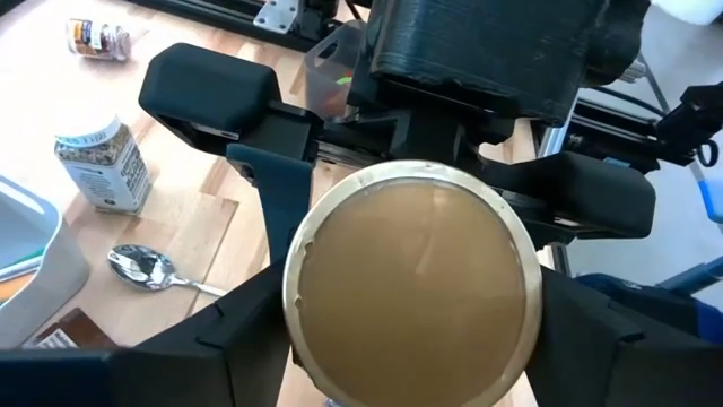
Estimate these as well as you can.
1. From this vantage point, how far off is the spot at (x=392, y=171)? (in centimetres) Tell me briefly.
8.2 cm from the camera.
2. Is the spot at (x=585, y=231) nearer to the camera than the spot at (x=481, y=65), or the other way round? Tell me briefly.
The spot at (x=481, y=65).
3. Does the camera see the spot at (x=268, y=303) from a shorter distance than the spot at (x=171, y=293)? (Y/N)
Y
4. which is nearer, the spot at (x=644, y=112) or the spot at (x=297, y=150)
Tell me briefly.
The spot at (x=297, y=150) is closer to the camera.
